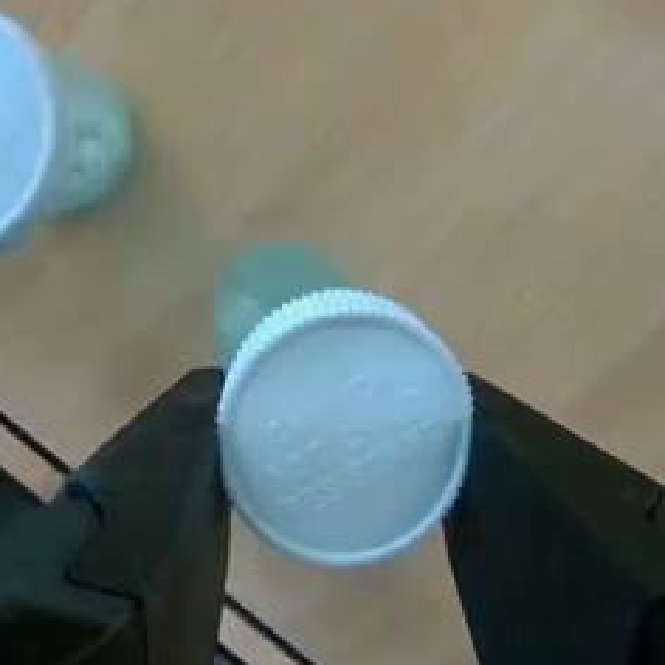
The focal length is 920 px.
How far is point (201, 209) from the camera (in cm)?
14.9
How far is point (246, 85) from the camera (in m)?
0.15
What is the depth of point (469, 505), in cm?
9.2
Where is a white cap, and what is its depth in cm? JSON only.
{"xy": [345, 415], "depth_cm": 9.0}
